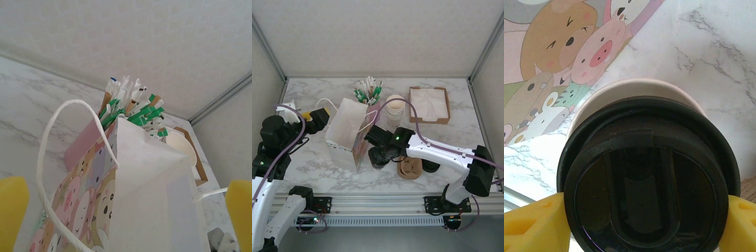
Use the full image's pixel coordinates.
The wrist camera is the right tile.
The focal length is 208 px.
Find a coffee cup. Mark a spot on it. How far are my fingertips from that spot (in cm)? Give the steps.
Where the fingertips would meet: pixel (644, 206), depth ≈ 9.3 cm
Coffee cup: pixel (646, 184), depth ≈ 8.3 cm
Forward = object depth - fingertip depth = 8.3 - 9.3 = -1.0 cm
Right of the fingertips ≈ 0.1 cm
Down from the fingertips ≈ -1.3 cm
Total distance = √(forward² + right² + down²) = √((-1.0)² + 0.1² + (-1.3)²) = 1.6 cm
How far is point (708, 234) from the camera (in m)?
0.09
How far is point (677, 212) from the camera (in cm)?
8.4
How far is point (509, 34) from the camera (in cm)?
9.5
